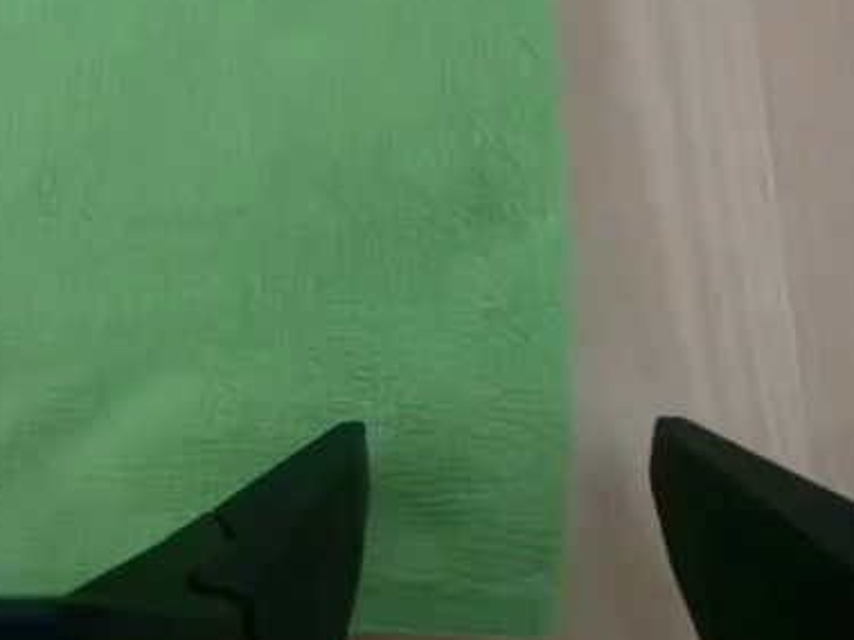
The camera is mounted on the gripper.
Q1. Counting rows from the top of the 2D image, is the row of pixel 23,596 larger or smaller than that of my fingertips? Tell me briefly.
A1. The row number is larger for pixel 23,596.

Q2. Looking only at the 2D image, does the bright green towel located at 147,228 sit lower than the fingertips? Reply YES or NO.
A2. NO.

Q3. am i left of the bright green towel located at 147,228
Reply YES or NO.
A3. NO

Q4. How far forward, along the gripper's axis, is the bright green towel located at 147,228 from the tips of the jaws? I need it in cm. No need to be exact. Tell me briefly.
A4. The bright green towel located at 147,228: 4 cm.

